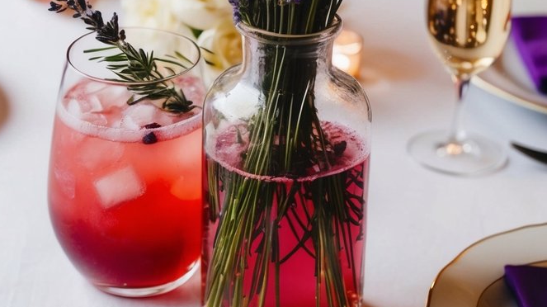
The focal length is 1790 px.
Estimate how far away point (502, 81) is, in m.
1.148
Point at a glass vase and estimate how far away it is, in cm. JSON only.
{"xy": [283, 201], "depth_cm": 87.5}
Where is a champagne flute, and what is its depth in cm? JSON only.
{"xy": [468, 29], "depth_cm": 107.2}
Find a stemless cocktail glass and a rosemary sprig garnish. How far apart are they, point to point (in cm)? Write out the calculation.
Stemless cocktail glass: pixel (127, 171), depth ≈ 92.8 cm
Rosemary sprig garnish: pixel (114, 42), depth ≈ 88.4 cm
Offset in the image plane ≈ 7.0 cm
Depth offset = 92.8 − 88.4 = 4.4 cm
Distance = √(offset in the image plane² + depth offset²) = √(7.0² + 4.4²) = 8.3 cm
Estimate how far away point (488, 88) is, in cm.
113.0
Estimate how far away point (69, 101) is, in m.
0.930
